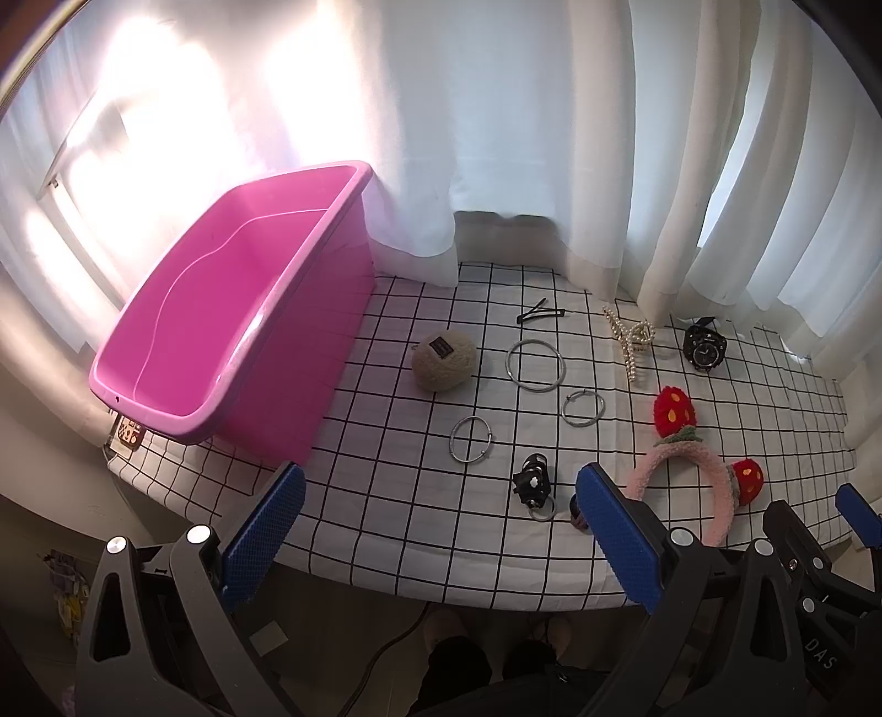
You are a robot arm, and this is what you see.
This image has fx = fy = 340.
1. On a mirror-reversed display of this view, which side of the black hair clip would the black watch show up on, left or right?
left
2. After a 180-degree roll of the camera about its lens axis, is the black watch pictured to the right or left of the black hair clip?
left
3. If something struck the pink bin near (231, 326) on its left as seen in the photo, would the pink bin near (231, 326) move toward the edge or the middle of the frame?
the middle
4. Turn this picture upside down. Is the beige fuzzy ball then on the left or right of the pink strawberry headband?
right
5. Swinging the camera to the right, is the pink bin near (231, 326) lost from view later or earlier than the middle of the current shot?
earlier
6. From the camera's viewpoint, would 'go left of the pink strawberry headband' be a good hint for finding the beige fuzzy ball?
yes
